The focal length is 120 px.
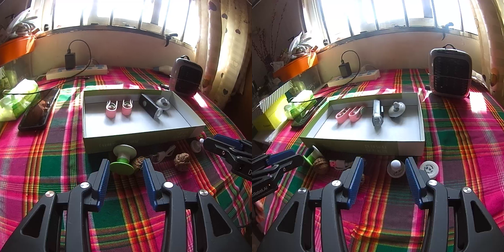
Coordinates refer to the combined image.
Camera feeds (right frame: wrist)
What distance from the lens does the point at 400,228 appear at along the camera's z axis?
0.10 meters

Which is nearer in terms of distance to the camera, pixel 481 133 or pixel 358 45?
pixel 481 133

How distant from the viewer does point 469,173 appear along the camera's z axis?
5.06 inches

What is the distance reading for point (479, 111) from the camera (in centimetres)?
21.8

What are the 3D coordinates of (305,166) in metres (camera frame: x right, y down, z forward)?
(-0.149, 0.081, 0.203)

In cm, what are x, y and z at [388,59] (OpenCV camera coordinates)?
(4.8, -32.9, 52.0)

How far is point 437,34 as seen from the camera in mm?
373

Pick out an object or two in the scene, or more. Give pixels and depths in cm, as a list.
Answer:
- disc (396, 167): 14.1 cm
- small heater (450, 75): 23.5 cm
- plaid-covered counter (481, 155): 14.2 cm
- white round cap (429, 169): 13.7 cm

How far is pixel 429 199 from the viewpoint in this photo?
0.06m

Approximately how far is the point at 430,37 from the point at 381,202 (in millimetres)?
617

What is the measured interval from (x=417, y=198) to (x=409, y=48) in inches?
23.00

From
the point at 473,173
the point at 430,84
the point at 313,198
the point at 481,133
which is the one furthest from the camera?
the point at 430,84

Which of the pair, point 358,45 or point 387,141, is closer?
point 387,141

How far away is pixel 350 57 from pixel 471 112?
0.59 metres

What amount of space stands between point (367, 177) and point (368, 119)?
13.7 cm

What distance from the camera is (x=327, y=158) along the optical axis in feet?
0.68

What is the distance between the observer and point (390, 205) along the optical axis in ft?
0.42

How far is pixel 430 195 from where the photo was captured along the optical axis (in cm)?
6.5
